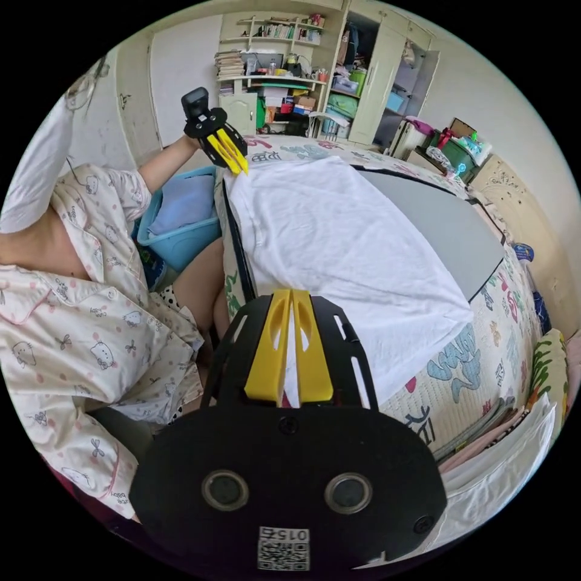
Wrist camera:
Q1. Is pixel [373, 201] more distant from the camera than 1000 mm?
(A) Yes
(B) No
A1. B

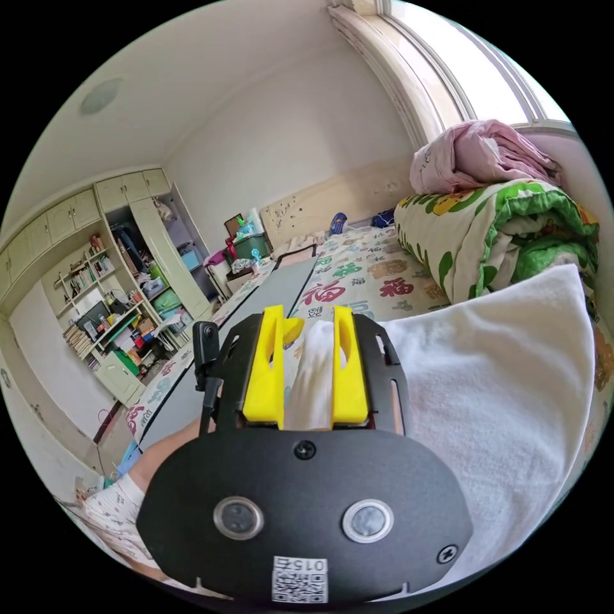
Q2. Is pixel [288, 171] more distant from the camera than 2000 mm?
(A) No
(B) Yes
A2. B

